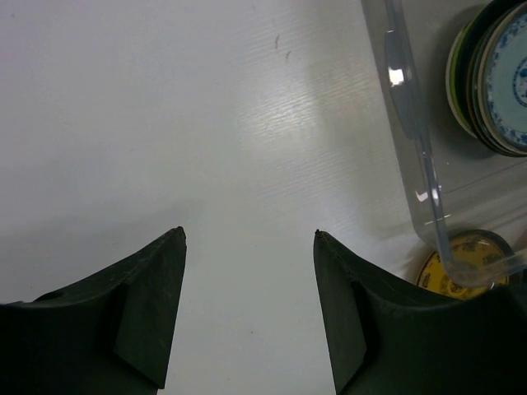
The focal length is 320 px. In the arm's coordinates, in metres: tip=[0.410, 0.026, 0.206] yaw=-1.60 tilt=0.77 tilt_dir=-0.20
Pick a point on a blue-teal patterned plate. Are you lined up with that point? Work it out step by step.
Blue-teal patterned plate: at (504, 92)
Spot straight below the gripper: (229, 194)
Error right in the picture ≈ 0.276 m
Error up in the picture ≈ 0.103 m
Picture right, in the arm's axes = (cos(yaw), sin(yaw)) = (cos(-1.60), sin(-1.60)) = (-0.029, -1.000)
Picture up, in the arm's axes = (-sin(yaw), cos(yaw)) = (1.000, -0.029)
Move = error right × picture right + error up × picture up = 0.276 × (-0.029, -1.000) + 0.103 × (1.000, -0.029) = (0.095, -0.279) m
Goal = tip + move = (0.410, 0.026) + (0.095, -0.279) = (0.505, -0.253) m
Length of the move = √(0.095² + (-0.279)²) = 0.295 m
Lined up (within 0.02 m)? 0.295 ≥ 0.02, so no
